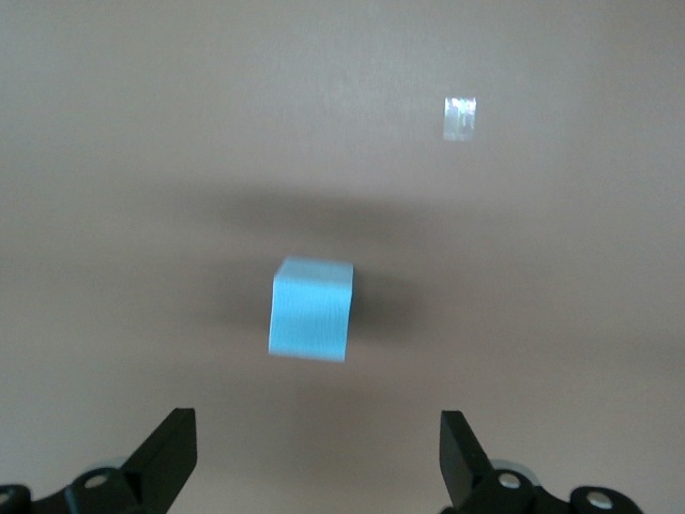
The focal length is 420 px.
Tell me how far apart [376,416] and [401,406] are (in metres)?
0.03

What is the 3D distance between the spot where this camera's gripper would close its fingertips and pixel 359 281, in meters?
0.21

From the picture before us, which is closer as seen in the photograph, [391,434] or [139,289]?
[139,289]

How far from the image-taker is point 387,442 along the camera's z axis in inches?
16.52

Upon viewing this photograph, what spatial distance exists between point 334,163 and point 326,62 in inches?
2.99

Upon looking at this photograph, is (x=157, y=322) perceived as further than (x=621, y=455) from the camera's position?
No

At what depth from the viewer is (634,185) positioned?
33.9cm

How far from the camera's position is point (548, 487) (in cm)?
43.1

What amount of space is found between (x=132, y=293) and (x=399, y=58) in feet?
1.01

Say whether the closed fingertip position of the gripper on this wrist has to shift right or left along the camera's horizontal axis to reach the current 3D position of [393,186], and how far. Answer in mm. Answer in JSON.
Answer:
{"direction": "right", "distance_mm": 50}

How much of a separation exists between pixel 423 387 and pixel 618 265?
0.673 ft

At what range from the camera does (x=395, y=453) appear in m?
0.42

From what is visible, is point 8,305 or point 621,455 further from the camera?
point 621,455

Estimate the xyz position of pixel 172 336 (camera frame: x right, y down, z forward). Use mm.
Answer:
(-163, 71, 390)

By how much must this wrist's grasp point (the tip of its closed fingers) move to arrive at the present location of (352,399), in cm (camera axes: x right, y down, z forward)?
(1.7, 7.3, 24.1)

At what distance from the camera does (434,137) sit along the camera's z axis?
332 mm

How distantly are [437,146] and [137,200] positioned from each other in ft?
0.84

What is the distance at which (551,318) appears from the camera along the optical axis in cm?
37.6

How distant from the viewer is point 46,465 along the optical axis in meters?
0.44

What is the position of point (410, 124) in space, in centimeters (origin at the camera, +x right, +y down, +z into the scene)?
(5.1, -10.9, 32.9)

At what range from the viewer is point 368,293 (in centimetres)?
37.2

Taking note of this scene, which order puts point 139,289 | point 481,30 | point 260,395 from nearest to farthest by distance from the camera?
point 481,30
point 139,289
point 260,395

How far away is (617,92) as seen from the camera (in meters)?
0.32

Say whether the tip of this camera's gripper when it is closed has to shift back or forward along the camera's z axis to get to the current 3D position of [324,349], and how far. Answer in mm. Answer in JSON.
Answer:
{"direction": "forward", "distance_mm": 151}

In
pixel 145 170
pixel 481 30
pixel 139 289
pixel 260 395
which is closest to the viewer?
pixel 481 30

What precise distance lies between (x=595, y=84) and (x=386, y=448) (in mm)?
375

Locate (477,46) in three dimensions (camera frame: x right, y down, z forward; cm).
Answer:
(10.0, -16.2, 31.1)
